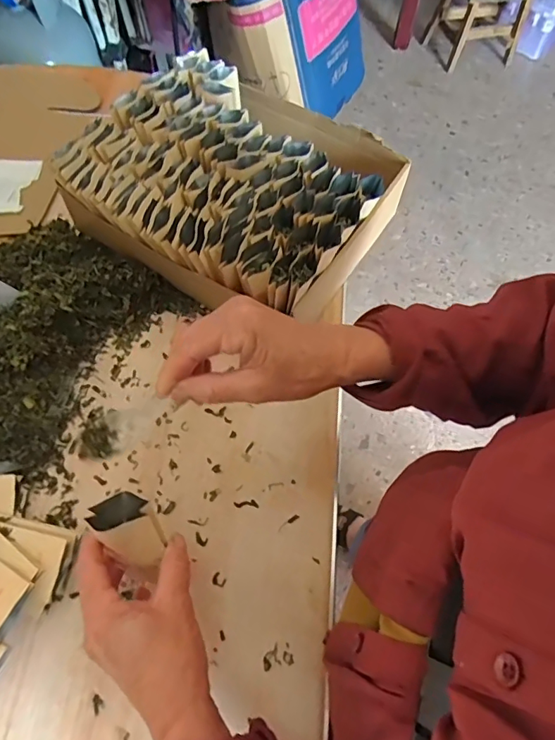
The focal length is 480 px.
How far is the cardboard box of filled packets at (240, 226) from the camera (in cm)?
57.8
